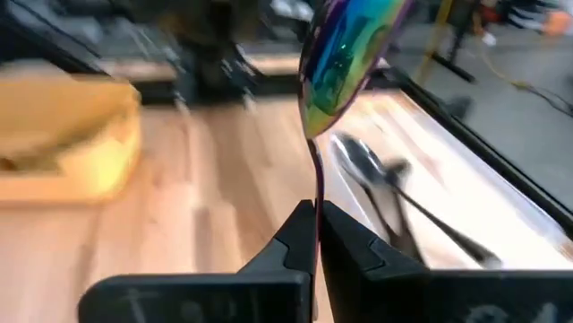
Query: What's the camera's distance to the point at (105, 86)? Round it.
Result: The depth is 35 centimetres.
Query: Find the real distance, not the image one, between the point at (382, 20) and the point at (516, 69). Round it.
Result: About 399 centimetres.
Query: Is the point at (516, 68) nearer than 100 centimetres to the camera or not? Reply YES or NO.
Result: NO
